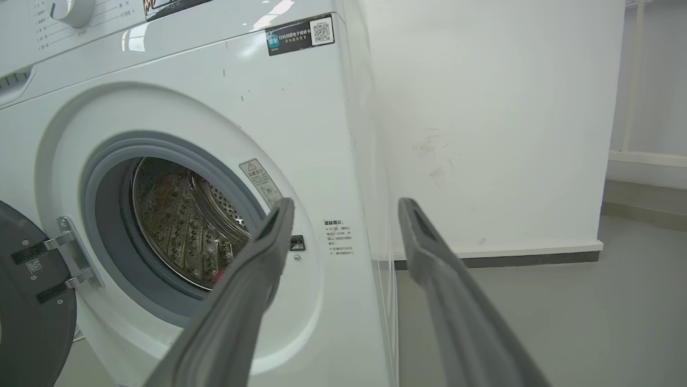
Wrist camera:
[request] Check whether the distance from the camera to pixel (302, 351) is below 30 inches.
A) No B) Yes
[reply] B
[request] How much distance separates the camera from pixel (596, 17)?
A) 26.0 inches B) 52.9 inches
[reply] A
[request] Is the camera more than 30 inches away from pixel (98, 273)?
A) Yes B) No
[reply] B
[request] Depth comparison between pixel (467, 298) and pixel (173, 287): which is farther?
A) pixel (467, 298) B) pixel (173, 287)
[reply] B
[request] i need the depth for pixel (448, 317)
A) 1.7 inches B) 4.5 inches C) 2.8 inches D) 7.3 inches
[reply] C
